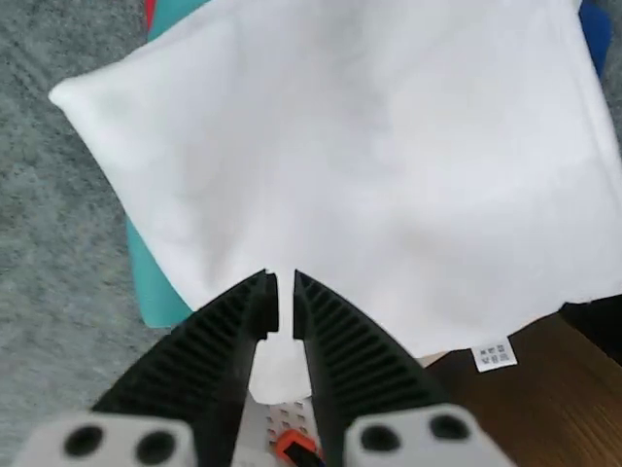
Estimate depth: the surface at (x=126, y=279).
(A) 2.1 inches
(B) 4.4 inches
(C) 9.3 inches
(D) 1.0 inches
(C) 9.3 inches
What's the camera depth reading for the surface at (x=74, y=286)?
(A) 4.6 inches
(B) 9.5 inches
(B) 9.5 inches
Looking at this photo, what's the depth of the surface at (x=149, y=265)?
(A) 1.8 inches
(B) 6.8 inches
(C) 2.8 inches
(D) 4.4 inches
(B) 6.8 inches
